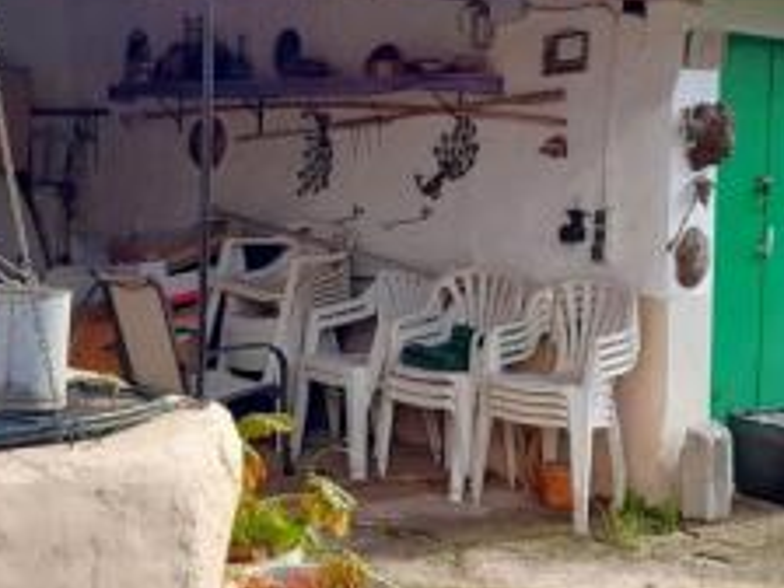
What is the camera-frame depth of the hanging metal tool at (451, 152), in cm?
588.3
